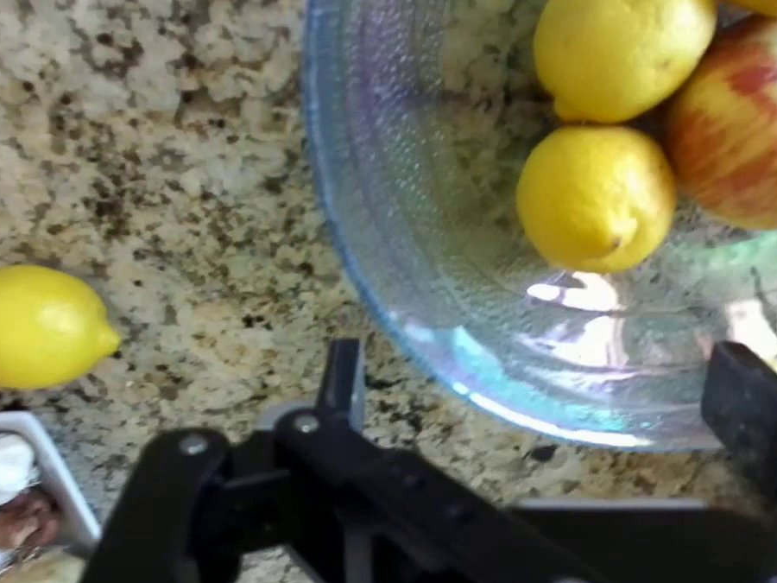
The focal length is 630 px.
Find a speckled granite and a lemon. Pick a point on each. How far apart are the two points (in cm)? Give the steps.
Speckled granite: pixel (83, 132), depth ≈ 28.0 cm
Lemon: pixel (29, 335), depth ≈ 27.6 cm
Gap across the image ≈ 9.2 cm
Depth gap = 28.0 − 27.6 = 0.4 cm
Straight-line distance = √(gap across the image² + depth gap²) = √(9.2² + 0.4²) = 9.2 cm
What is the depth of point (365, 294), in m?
0.217
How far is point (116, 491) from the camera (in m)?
0.404
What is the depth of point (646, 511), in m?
0.096
